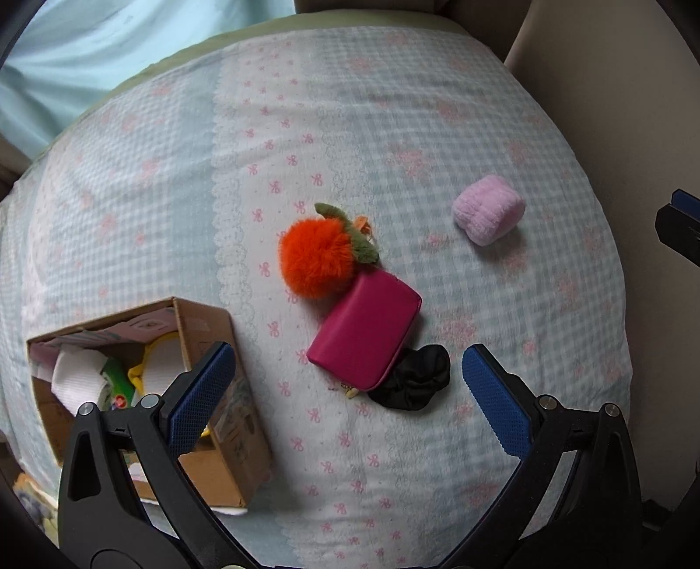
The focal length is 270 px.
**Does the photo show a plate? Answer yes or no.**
No

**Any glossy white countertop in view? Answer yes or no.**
No

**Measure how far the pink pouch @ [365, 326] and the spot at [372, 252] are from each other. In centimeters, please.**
6.2

